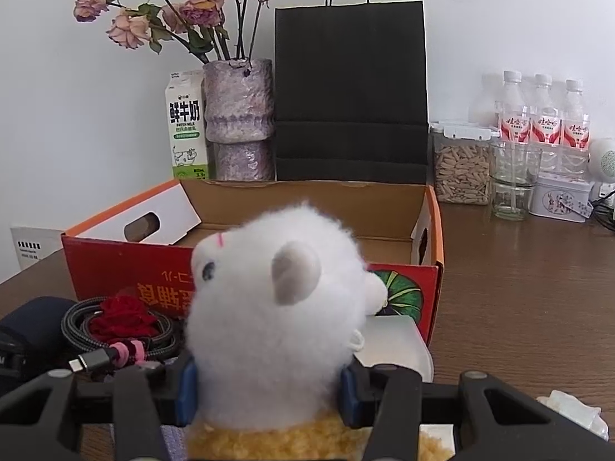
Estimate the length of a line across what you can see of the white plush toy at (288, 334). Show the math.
Real size ≈ 4.9 cm
Edges: (187, 329), (362, 338)
Apparent size = √((362 − 187)² + (338 − 329)²) = 175 px
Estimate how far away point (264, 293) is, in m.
0.103
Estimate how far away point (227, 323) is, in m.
0.105
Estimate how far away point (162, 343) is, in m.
0.290
